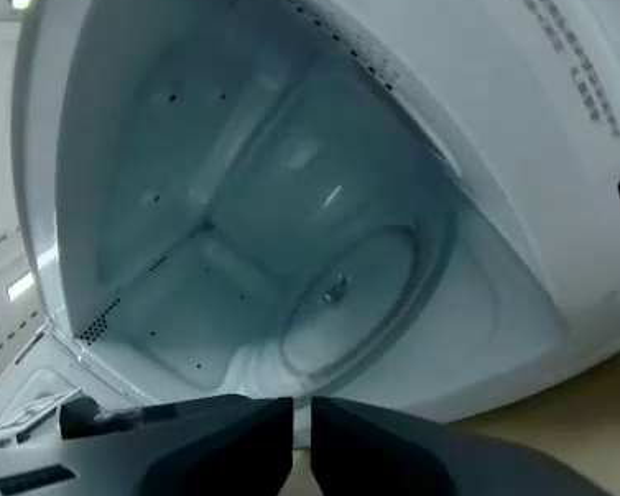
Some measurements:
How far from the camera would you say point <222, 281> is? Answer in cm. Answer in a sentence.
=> Measured from the camera, point <222, 281> is 34.4 cm away.
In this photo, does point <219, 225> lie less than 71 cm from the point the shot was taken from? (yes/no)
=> yes
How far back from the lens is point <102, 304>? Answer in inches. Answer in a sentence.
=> In this image, the depth of point <102, 304> is roughly 7.4 in.
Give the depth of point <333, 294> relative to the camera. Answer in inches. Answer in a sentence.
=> From where the picture was taken, point <333, 294> is about 10.5 in away.
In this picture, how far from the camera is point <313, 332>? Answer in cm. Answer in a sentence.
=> Measured from the camera, point <313, 332> is 24.3 cm away.
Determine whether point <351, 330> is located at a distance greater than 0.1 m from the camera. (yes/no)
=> yes
